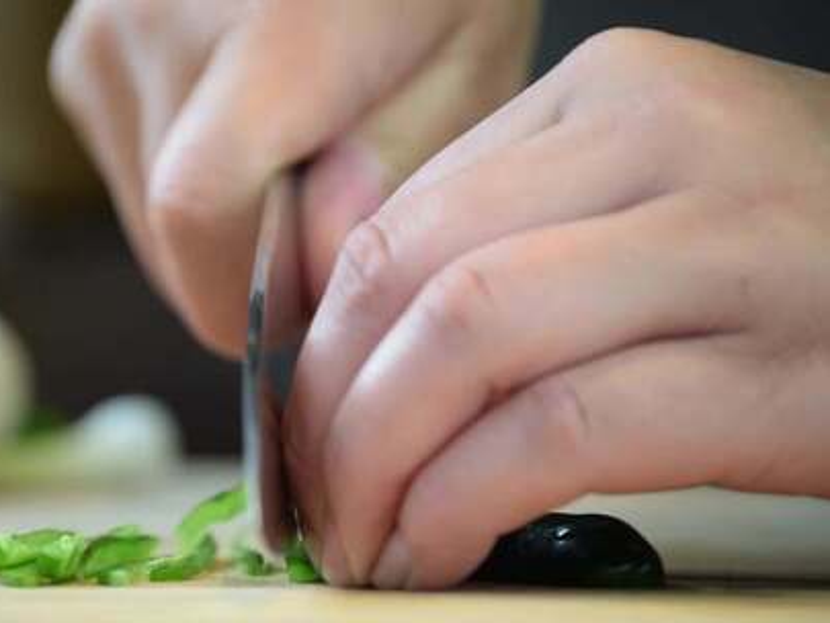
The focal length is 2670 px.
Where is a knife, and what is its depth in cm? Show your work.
Pixel: (271, 363)
Edge pixels: (267, 552), (283, 175)
Size in the image = sqrt((283 - 267)^2 + (552 - 175)^2) = 377 px
True size: about 7.5 cm
Distance from the camera = focal length * true size / size in the image = 2670 * 7.5 / 377 = 53.1 cm
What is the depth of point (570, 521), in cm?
50.0
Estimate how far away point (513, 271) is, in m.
0.477
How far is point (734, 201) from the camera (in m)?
0.484
